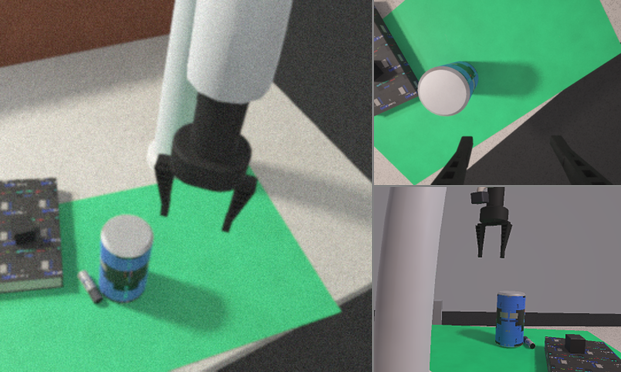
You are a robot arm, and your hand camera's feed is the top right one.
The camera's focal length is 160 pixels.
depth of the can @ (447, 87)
Roughly 19.8 centimeters
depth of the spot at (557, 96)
Roughly 122.4 centimeters
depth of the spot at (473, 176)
Roughly 138.6 centimeters
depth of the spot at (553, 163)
Roughly 136.9 centimeters
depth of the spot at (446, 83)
Roughly 19.7 centimeters
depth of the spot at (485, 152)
Roughly 36.2 centimeters
